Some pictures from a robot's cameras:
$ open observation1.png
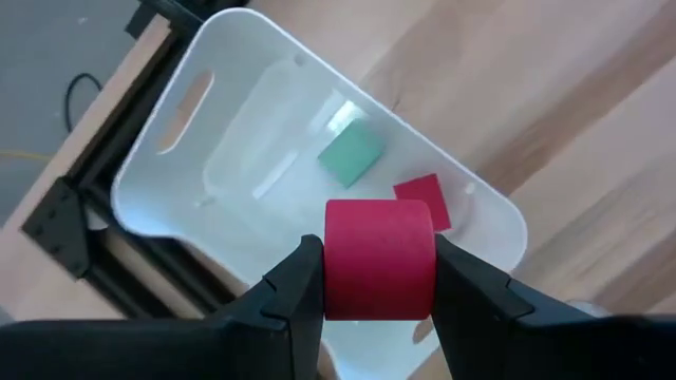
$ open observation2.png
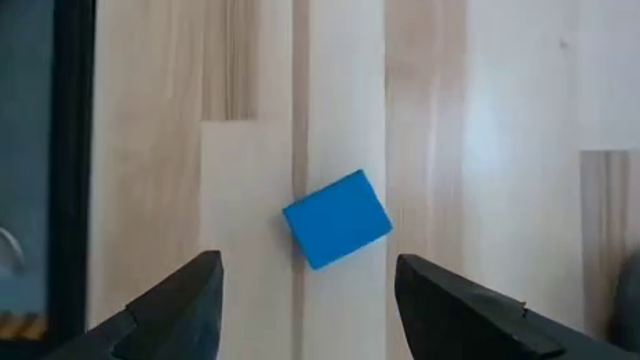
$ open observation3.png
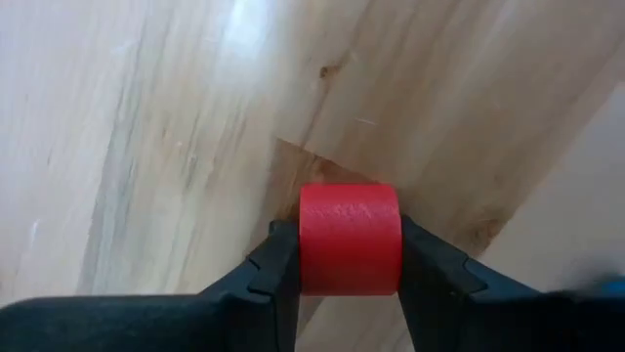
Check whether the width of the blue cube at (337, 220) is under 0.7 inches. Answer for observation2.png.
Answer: nope
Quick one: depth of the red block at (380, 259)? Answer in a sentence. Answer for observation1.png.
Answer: In camera coordinates, the red block at (380, 259) has a depth of 3.4 inches.
